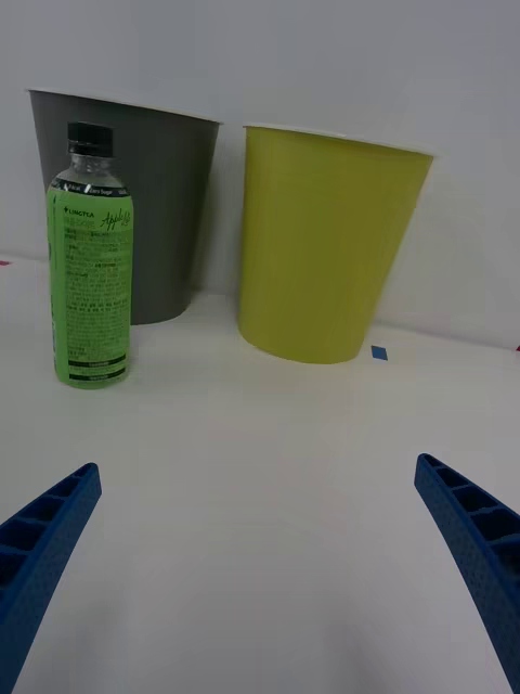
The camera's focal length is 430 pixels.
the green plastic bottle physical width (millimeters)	59
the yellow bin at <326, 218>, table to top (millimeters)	222
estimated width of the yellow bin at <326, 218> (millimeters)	163
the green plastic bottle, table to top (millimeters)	200
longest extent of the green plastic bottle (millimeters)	203
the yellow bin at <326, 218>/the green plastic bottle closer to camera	green plastic bottle
